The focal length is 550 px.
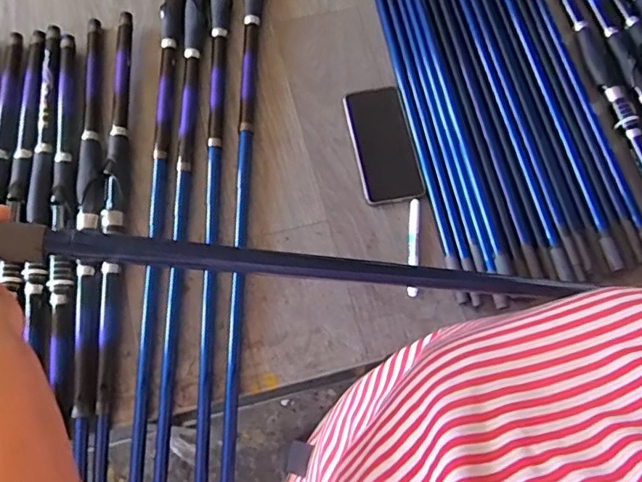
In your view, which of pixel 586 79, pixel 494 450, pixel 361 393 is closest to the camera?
pixel 494 450

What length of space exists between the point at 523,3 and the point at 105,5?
59.4 cm

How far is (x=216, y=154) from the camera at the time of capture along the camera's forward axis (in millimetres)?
684

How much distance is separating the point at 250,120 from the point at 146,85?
0.484 ft

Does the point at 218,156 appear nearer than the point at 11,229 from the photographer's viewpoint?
No

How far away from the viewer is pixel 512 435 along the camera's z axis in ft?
0.811

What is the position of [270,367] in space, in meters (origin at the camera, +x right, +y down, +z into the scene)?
(-0.056, 0.141, 0.608)

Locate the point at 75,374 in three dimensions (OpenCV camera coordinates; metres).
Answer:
(-0.263, 0.143, 0.584)

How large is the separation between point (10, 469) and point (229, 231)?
437mm

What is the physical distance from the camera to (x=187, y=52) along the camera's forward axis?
72.6cm

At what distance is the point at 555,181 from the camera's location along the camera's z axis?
68.1 cm

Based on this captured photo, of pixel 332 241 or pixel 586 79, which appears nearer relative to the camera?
pixel 332 241

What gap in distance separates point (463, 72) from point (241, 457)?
39.57 inches

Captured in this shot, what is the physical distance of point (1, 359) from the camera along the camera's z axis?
23.7 centimetres

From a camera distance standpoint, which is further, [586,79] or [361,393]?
[586,79]

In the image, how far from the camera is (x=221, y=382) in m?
0.601

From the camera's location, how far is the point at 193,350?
0.617 meters

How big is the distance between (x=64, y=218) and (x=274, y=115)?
284mm

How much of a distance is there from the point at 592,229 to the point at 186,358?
1.639 ft

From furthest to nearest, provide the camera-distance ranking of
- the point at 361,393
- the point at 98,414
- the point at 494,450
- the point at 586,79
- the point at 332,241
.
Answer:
the point at 586,79 > the point at 332,241 > the point at 98,414 > the point at 361,393 > the point at 494,450

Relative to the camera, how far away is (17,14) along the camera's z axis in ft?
2.460

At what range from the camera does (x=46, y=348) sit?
1.929 ft

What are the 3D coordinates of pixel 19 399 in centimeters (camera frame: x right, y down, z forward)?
(-13.5, 7.1, 24.5)
